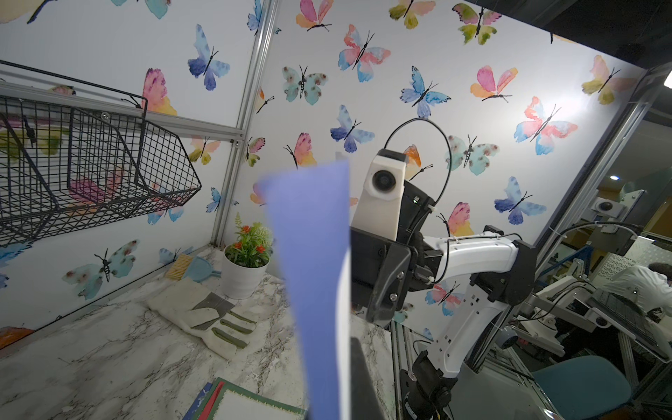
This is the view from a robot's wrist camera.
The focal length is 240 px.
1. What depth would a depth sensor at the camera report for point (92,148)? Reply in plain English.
Depth: 41 centimeters.
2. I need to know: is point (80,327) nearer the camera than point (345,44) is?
yes
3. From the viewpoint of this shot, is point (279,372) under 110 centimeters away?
yes
